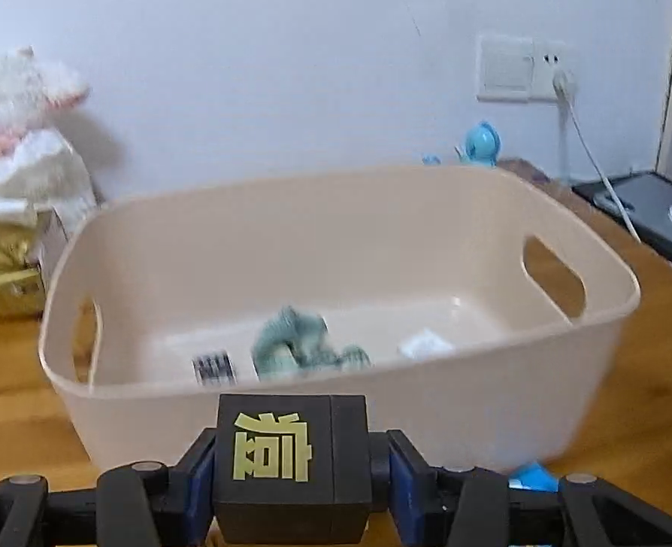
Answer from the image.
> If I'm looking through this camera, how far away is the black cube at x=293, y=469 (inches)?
5.0 in
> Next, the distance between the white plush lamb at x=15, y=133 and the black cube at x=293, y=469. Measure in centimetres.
51.0 cm
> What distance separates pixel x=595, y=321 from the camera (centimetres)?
23.7 cm
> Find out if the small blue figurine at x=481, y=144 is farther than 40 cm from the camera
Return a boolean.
True
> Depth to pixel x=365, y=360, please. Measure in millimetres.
377 mm
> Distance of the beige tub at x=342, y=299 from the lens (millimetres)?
438 mm
